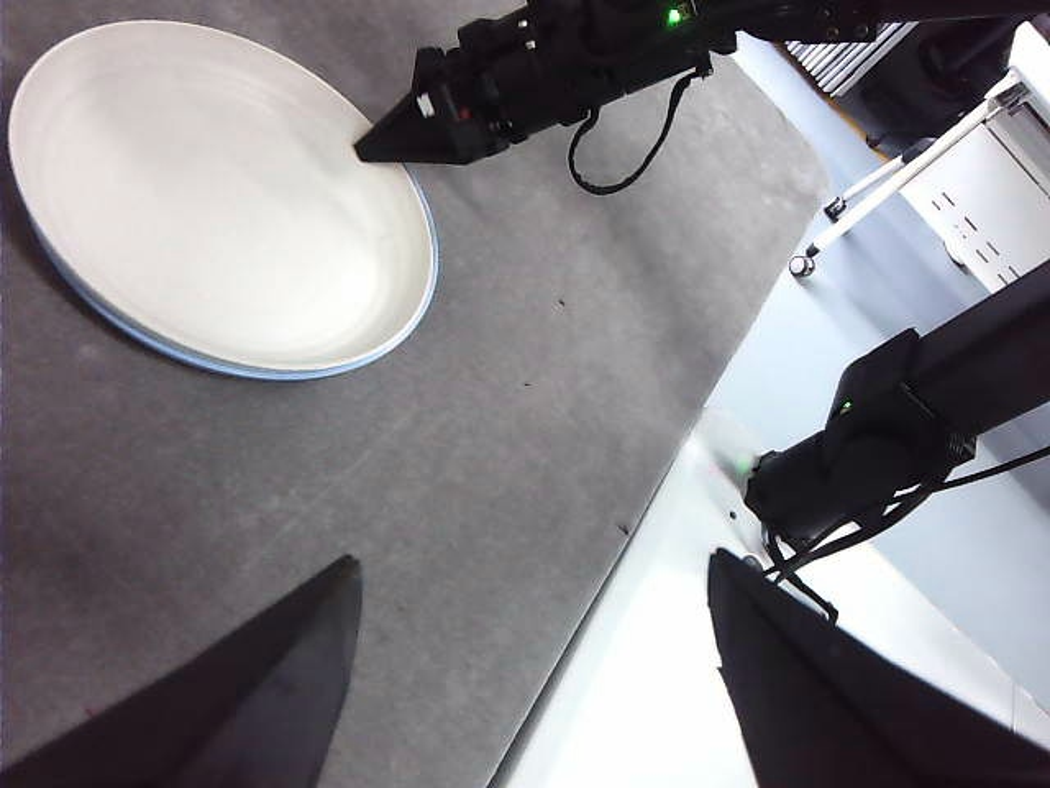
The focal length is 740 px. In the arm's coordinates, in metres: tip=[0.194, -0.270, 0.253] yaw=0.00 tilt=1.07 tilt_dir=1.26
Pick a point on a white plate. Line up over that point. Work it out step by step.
White plate: at (202, 197)
Spot straight below the gripper: (253, 786)
Offset right in the picture ~ -0.087 m
Offset up in the picture ~ 0.259 m
Picture right, in the arm's axes = (cos(yaw), sin(yaw)) = (cos(0.00), sin(0.00)) = (1.000, 0.000)
Picture up, in the arm's axes = (-sin(yaw), cos(yaw)) = (0.000, 1.000)
Move = offset right * picture right + offset up * picture up = -0.087 * (1.000, 0.000) + 0.259 * (0.000, 1.000) = (-0.087, 0.259) m
New position = tip + move = (0.194, -0.270) + (-0.087, 0.259) = (0.107, -0.011) m
Length of the move = sqrt((-0.087)**2 + 0.259**2) = 0.273 m
Lined up to begin with (within 0.02 m)? 0.273 >= 0.02, so no
